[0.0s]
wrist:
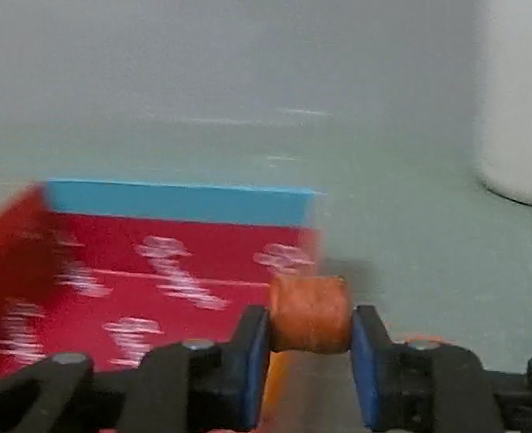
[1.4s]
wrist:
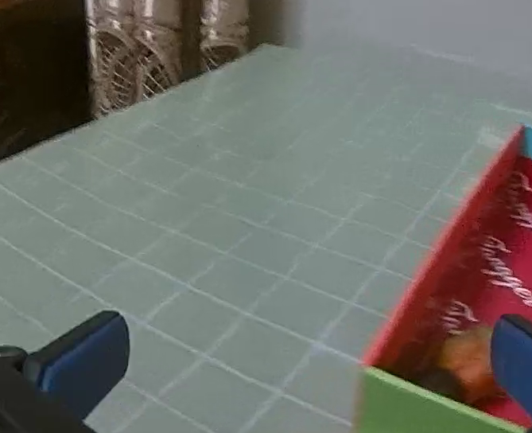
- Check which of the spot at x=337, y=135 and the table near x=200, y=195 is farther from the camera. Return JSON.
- {"result": "spot at x=337, y=135"}
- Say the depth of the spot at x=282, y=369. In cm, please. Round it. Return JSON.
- {"result_cm": 25}
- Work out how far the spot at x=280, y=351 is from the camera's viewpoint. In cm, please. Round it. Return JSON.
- {"result_cm": 25}
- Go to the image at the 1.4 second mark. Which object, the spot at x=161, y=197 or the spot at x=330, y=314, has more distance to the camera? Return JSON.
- {"result": "spot at x=161, y=197"}
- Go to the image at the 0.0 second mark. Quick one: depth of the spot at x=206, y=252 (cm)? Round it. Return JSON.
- {"result_cm": 32}
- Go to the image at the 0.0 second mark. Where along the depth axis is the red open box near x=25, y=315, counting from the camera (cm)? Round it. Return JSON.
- {"result_cm": 30}
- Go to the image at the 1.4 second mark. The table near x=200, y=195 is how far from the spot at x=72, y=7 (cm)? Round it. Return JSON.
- {"result_cm": 46}
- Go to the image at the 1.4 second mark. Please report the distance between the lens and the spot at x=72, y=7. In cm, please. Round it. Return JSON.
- {"result_cm": 70}
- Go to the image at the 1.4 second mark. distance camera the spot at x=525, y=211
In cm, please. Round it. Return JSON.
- {"result_cm": 35}
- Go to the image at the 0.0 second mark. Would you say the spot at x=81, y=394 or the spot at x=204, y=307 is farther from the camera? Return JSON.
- {"result": "spot at x=204, y=307"}
